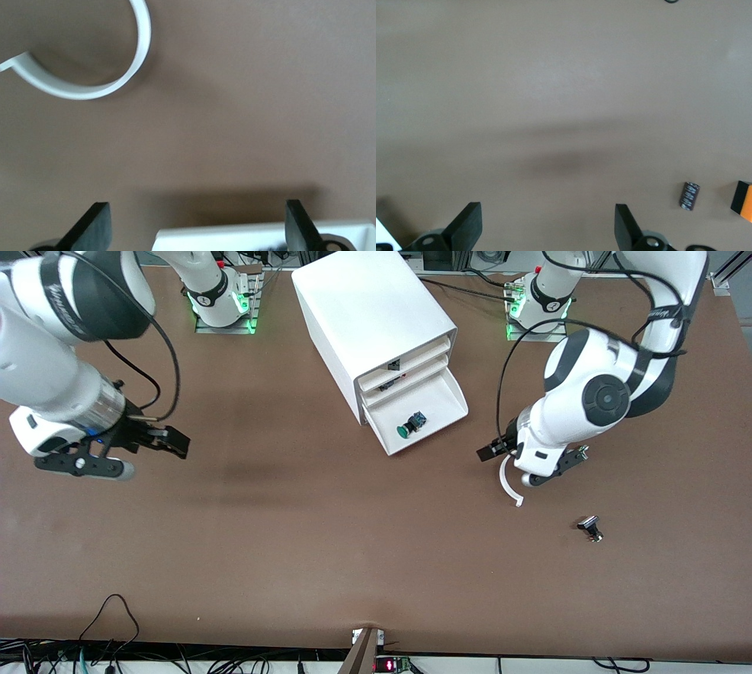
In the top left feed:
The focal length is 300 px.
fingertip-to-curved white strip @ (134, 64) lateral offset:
left by 8.6 centimetres
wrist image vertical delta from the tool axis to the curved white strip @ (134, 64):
up by 8.1 centimetres
